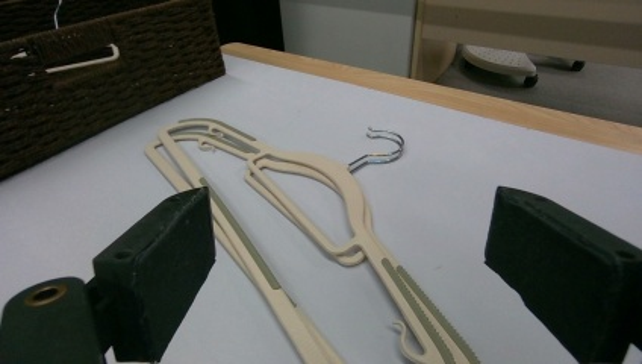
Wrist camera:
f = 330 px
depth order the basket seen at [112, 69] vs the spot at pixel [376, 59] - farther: the spot at pixel [376, 59]
